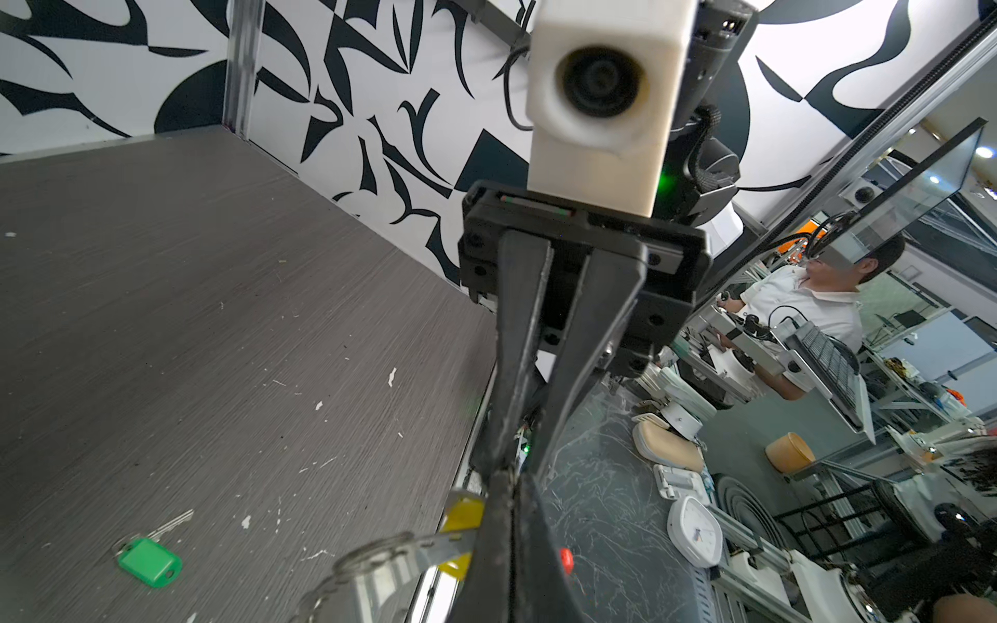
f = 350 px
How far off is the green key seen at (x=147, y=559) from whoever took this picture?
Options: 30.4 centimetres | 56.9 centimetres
30.4 centimetres
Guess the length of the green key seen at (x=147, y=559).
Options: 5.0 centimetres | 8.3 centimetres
5.0 centimetres
